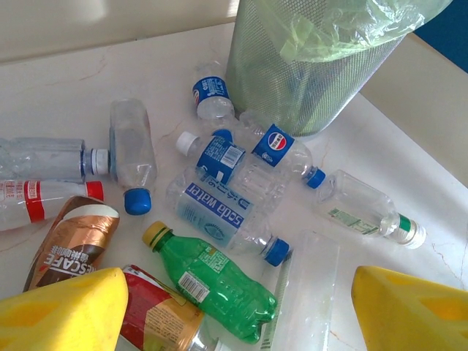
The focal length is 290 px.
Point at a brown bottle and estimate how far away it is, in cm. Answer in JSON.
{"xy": [70, 251], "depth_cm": 26.8}
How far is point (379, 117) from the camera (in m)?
0.609
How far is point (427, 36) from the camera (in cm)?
57.2
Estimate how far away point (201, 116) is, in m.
0.456
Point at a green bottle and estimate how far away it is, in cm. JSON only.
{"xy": [203, 274], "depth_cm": 28.4}
